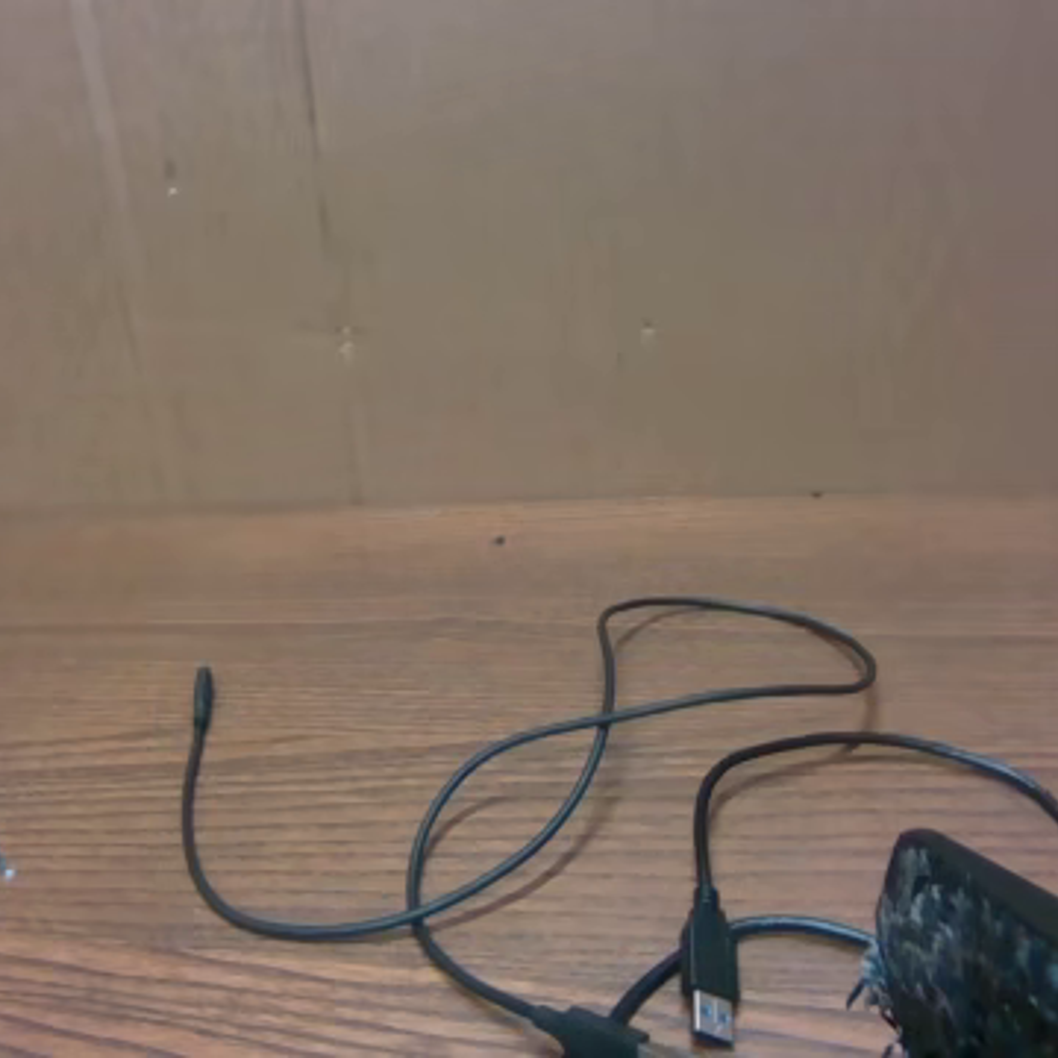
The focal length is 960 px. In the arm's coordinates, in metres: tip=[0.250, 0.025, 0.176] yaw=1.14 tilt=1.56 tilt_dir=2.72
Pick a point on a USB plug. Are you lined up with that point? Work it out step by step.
USB plug: at (712, 985)
Where the gripper would land if lowered straight down: below the picture
Error right in the picture ~ 0.068 m
Error up in the picture ~ 0.126 m
Picture right, in the arm's axes = (cos(yaw), sin(yaw)) = (cos(1.14), sin(1.14)) = (0.418, 0.909)
Picture up, in the arm's axes = (-sin(yaw), cos(yaw)) = (-0.909, 0.418)
Move = error right * picture right + error up * picture up = 0.068 * (0.418, 0.909) + 0.126 * (-0.909, 0.418) = (-0.086, 0.114) m
Goal = tip + move = (0.250, 0.025) + (-0.086, 0.114) = (0.164, 0.139) m
Distance to move = sqrt((-0.086)**2 + 0.114**2) = 0.143 m
Lined up (within 0.02 m)? 0.143 >= 0.02, so no
